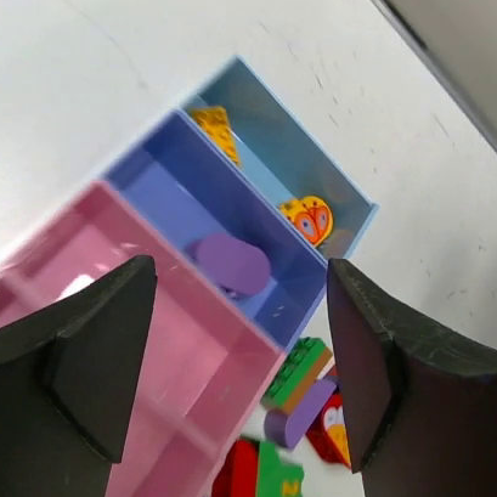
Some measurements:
Compared with the fingertips, the pink bin @ 209,365 sits off to the side by 3 cm left.
The approach-axis offset between the TCP and the pink bin @ 209,365 is 6 cm.
